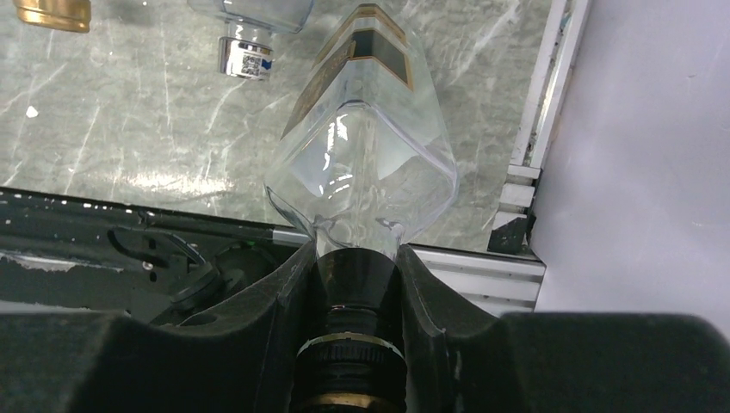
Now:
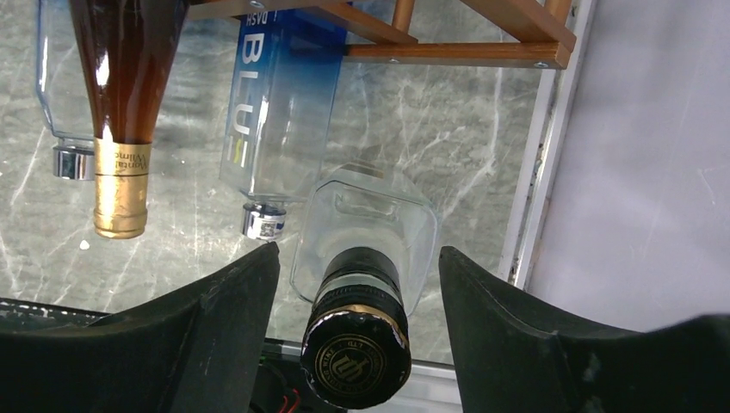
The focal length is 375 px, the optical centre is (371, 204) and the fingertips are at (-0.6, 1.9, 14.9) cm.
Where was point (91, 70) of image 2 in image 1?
out of view
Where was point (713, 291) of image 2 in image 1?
out of view
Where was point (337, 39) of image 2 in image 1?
out of view
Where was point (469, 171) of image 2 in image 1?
[489, 18]
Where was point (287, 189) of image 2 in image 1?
[272, 11]
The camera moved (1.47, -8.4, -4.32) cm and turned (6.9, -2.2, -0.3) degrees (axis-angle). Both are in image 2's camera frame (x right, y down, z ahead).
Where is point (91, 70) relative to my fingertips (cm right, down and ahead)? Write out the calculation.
In image 1: out of view, so can't triangulate
Estimated depth ≈ 20.7 cm
Right of the camera ≈ -15.7 cm
Down from the camera ≈ -7.5 cm
From the fingertips = (right, down, depth) - fingertips = (-15.7, -7.5, 20.7) - (-0.6, 1.9, 14.9) = (-15.1, -9.4, 5.8) cm
Between the fingers? no
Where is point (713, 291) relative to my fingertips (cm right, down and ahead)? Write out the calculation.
In image 1: out of view, so can't triangulate
Estimated depth ≈ 21.4 cm
Right of the camera ≈ 19.8 cm
Down from the camera ≈ 5.0 cm
From the fingertips = (right, down, depth) - fingertips = (19.8, 5.0, 21.4) - (-0.6, 1.9, 14.9) = (20.4, 3.1, 6.5) cm
Between the fingers? no
